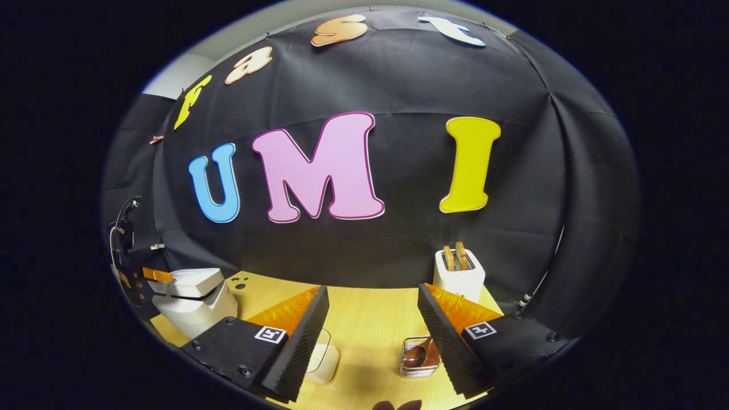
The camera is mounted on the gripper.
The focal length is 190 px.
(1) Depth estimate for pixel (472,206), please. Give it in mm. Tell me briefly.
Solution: The camera sees pixel (472,206) at a depth of 469 mm.
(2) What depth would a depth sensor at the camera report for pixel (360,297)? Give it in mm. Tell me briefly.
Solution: The distance between the lens and pixel (360,297) is 589 mm.
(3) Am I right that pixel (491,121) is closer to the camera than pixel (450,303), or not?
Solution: No.
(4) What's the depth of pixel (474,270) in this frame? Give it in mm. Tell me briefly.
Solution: The depth at pixel (474,270) is 398 mm.
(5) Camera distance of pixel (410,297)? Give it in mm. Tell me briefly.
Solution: Measured from the camera, pixel (410,297) is 562 mm away.
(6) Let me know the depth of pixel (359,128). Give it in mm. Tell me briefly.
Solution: Along the camera's viewing axis, pixel (359,128) is 415 mm out.
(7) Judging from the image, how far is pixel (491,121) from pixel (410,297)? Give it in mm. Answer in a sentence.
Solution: A string stretched from pixel (491,121) to pixel (410,297) would measure 681 mm.
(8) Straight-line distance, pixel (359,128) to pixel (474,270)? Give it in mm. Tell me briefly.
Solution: The straight-line distance between pixel (359,128) and pixel (474,270) is 511 mm.
